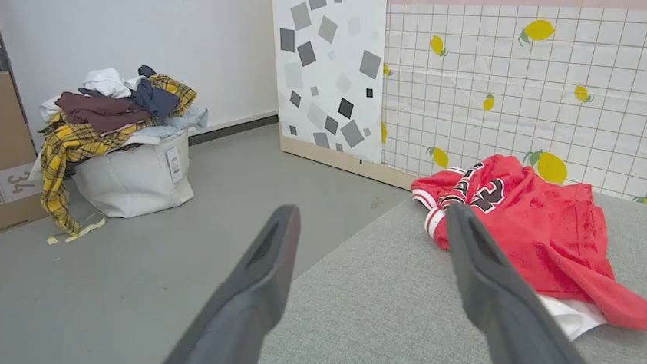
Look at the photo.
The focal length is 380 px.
Compared with the point at x=472, y=152, is the point at x=49, y=7 closer to the camera?
No.
Say how far the point at x=472, y=152 is from the point at x=51, y=31. I need it in feet.
5 feet.
What's the distance between the point at x=412, y=145 and the point at x=140, y=227? I need it in feet.
3 feet.
What's the camera's distance to the point at x=51, y=31? I need it in feet.
4 feet.
